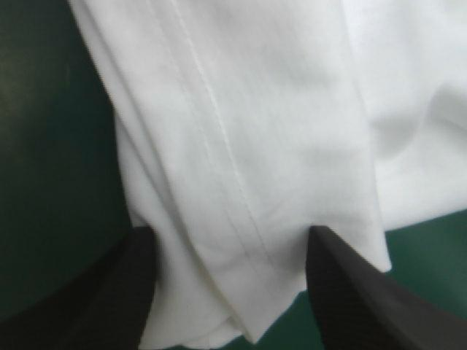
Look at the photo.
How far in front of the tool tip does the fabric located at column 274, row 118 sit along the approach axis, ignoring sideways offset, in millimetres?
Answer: 6 millimetres.
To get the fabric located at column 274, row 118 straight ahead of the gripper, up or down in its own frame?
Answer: Up.
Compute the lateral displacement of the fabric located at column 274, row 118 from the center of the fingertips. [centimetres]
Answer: Right by 1.2 centimetres.
